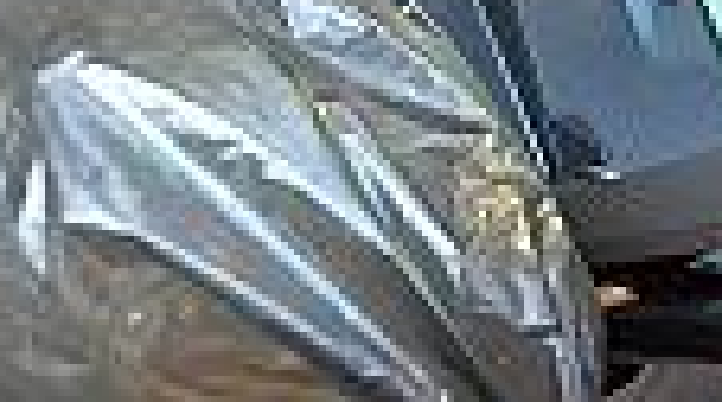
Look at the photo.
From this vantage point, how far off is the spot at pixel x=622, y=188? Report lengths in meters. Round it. The camera is 0.21 meters from the spot at pixel x=622, y=188.
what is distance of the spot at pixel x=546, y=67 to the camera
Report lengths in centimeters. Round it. Its depth is about 52 centimeters.
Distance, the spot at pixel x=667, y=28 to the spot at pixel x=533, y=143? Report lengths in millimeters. Roughly 203 millimeters.
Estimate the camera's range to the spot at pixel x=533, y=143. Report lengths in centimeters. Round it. It's roughly 52 centimeters from the lens.
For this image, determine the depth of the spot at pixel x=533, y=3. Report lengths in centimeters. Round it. It's roughly 53 centimeters from the lens.
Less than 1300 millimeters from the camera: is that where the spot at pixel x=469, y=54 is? Yes
